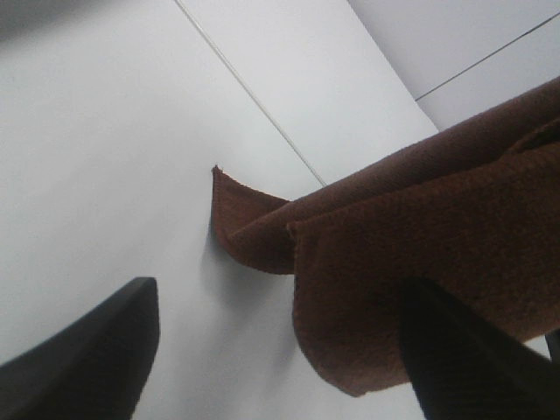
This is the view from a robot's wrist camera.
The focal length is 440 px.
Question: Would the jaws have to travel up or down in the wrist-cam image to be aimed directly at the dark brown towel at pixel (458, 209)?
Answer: Direction: up.

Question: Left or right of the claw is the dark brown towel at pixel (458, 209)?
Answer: Right!

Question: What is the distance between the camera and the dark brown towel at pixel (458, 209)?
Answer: That's 0.108 meters.

